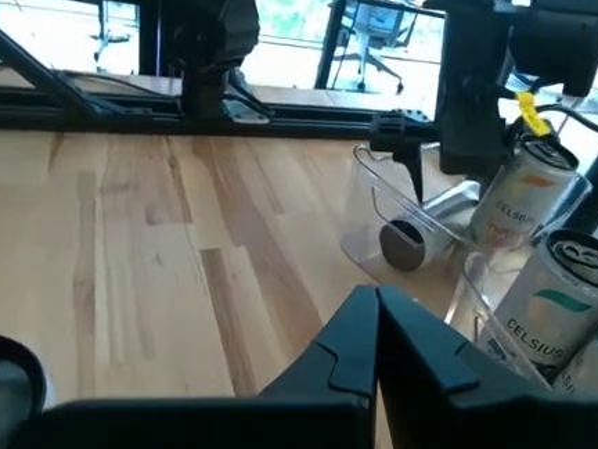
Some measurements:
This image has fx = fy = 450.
Next: the spot at 396,137 or the spot at 144,365, which is closer to the camera?
spot at 144,365

Estimate the camera's range to the spot at 346,419. I need it in mm.
34

how far apart the spot at 456,3 and the spot at 417,78
I need it in mm.
3438

Compare the depth of the spot at 110,265 and the spot at 324,409; which is closer to the camera?
spot at 324,409

